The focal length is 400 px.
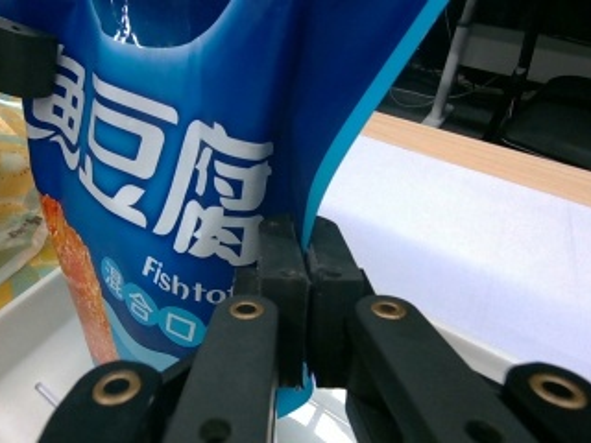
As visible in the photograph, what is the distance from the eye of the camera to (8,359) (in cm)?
20.7

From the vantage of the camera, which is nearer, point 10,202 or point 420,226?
point 10,202

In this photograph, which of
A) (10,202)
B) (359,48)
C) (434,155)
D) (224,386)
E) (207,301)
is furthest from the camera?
(434,155)

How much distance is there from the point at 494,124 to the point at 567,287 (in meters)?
0.749

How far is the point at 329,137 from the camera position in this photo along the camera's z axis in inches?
3.32

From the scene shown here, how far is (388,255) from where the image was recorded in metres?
0.294

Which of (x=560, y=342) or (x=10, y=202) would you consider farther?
(x=560, y=342)

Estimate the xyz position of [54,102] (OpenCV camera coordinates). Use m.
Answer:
(-0.085, -0.042, 0.134)

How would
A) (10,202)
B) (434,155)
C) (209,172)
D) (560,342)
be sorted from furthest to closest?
(434,155)
(560,342)
(10,202)
(209,172)

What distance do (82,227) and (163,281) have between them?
0.048 meters

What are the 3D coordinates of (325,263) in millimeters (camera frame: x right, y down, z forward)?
(6, 8, 83)

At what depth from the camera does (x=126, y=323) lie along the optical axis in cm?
15.7

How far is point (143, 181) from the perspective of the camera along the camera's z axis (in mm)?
110

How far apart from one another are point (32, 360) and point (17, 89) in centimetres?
16.7

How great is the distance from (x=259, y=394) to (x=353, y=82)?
0.058m

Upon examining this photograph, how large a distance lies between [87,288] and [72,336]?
0.086m

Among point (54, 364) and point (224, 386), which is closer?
point (224, 386)

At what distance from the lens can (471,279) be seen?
281mm

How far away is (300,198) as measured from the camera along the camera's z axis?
9.7 cm

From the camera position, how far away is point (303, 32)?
0.279 ft

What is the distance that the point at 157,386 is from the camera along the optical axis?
0.181 feet

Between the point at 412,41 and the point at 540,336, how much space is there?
0.243 metres

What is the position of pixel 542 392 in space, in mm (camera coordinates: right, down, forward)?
(33, 23, 57)
